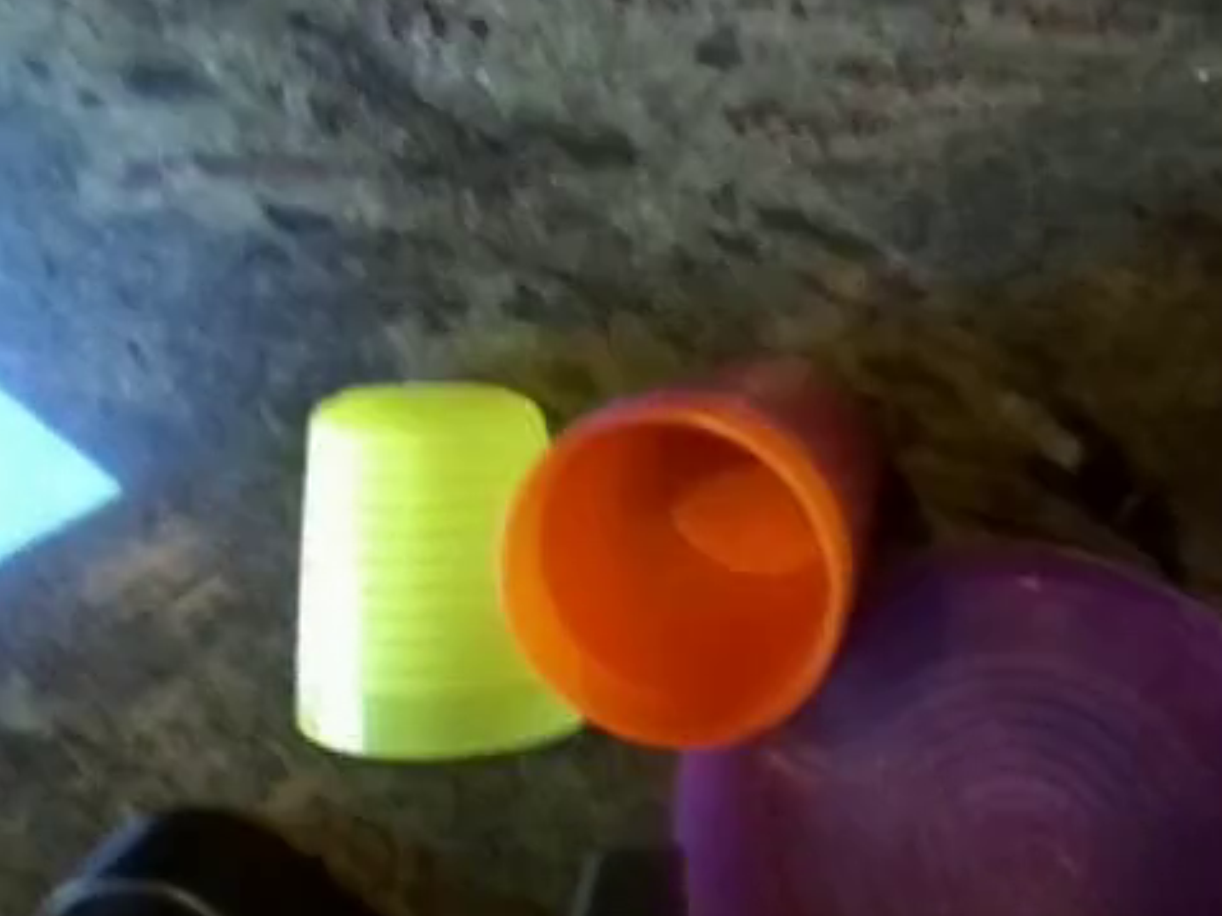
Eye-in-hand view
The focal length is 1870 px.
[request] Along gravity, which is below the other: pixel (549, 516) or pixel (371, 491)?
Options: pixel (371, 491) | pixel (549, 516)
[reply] pixel (371, 491)
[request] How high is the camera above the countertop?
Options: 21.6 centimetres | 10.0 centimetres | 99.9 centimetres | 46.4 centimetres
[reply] 46.4 centimetres
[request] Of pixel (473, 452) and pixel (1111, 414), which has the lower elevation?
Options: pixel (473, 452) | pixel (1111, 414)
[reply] pixel (1111, 414)
